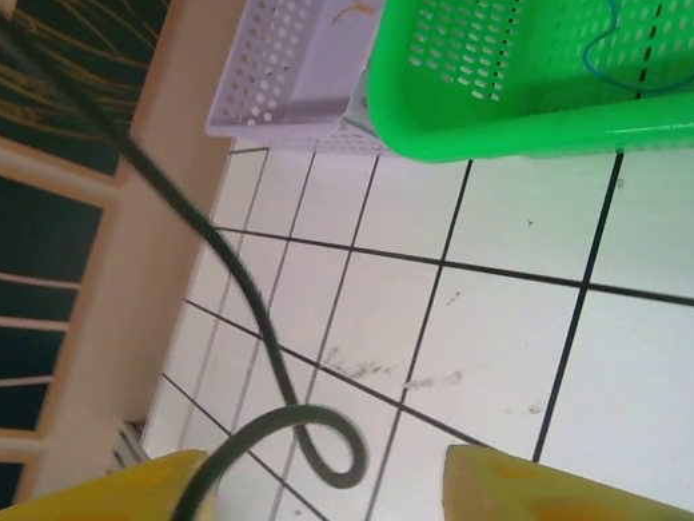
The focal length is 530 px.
- range delta the surface at column 176, row 285 minus the surface at column 354, row 416: 361 mm
- Euclidean the surface at column 176, row 285–the surface at column 473, row 100: 541 mm
- larger camera distance the surface at column 307, row 80 or the surface at column 111, row 106: the surface at column 111, row 106
- measured depth of the surface at column 473, row 100: 331 mm
- the surface at column 23, row 219 depth value: 624 mm
